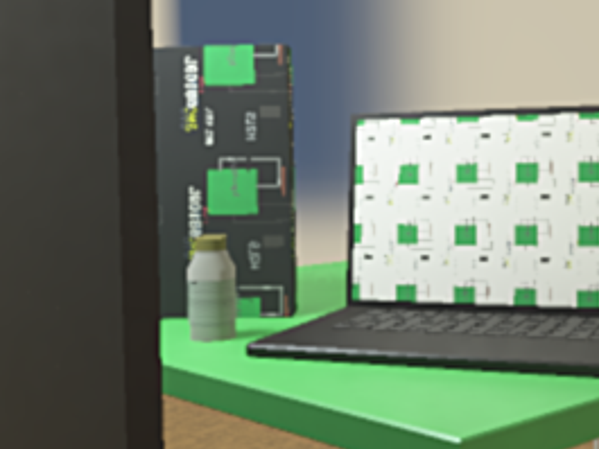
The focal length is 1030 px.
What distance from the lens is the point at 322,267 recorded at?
1639mm

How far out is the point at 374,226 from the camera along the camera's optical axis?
1131 millimetres

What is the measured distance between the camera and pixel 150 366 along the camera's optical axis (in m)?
0.498

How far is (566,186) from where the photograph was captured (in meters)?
1.040

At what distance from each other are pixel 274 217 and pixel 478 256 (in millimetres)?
228

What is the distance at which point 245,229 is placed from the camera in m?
1.148

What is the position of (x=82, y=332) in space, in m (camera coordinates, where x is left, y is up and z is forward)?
(0.105, -0.053, 0.521)

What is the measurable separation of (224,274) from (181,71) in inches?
10.12

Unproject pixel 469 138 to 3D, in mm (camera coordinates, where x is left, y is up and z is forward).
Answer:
(-181, 92, 1088)

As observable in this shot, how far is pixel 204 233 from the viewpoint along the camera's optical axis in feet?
3.782

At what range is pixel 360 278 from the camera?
113.5 centimetres

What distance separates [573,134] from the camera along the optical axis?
1039mm
